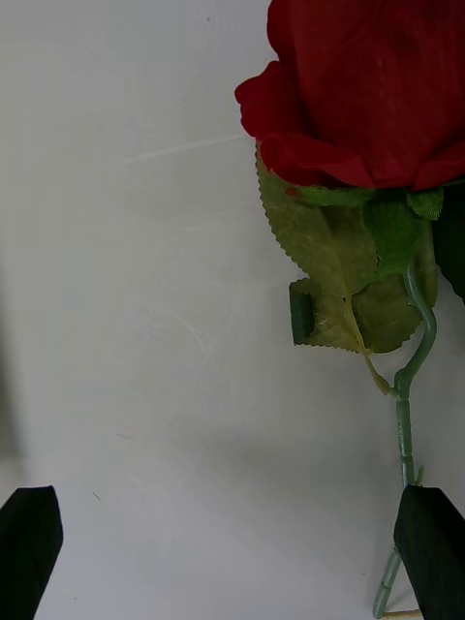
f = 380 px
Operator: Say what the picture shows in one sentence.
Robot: An artificial-looking red rose with green leaves and a bent green stem lies on a pale surface, with dark gripper fingers at the bottom edges.
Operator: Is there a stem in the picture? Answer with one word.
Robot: Yes
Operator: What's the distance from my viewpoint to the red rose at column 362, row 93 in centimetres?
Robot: roughly 8.4 cm
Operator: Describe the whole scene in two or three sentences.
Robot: A red rose that looks artificial lies along the right side of a plain, pale surface, with its bloom partly cut off by the edge of the photo. Its green leaves sit below the petals, and its crooked stem runs down toward the bottom. Two dark gripper fingers reach in from the lower left and lower right corners, and the surface has a few faint scratches and marks.
